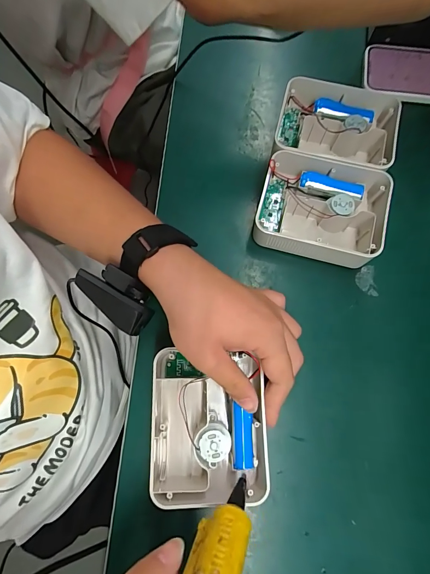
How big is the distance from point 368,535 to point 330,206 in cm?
31.1

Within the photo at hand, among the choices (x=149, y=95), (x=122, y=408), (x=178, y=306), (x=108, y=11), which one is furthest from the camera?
(x=149, y=95)

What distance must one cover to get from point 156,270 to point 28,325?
15.0 centimetres

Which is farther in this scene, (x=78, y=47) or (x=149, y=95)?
(x=149, y=95)

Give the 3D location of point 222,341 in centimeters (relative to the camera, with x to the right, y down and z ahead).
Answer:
(0.6, 4.2, 24.6)

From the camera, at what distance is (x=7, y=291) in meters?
0.280

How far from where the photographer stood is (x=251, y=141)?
0.386 m

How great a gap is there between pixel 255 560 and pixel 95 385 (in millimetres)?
228

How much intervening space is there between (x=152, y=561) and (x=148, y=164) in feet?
1.815

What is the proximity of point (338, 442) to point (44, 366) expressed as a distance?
0.297 meters

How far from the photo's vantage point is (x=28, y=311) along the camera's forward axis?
0.987 feet

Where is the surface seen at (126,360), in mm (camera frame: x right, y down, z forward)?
(-119, 98, 423)

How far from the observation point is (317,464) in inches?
11.87

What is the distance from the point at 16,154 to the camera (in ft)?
0.995

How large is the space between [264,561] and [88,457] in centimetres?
21.1

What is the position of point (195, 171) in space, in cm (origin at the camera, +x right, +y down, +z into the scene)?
(-2.7, -15.8, 43.1)

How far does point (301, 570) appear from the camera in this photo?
27.8 centimetres

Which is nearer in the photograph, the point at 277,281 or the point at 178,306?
the point at 178,306

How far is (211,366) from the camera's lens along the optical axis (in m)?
0.256

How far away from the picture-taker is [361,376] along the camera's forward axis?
0.330 m

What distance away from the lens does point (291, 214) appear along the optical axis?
0.353 meters

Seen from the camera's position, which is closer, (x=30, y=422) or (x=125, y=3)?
(x=125, y=3)

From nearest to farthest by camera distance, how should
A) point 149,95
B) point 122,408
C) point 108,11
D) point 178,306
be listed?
1. point 178,306
2. point 108,11
3. point 122,408
4. point 149,95
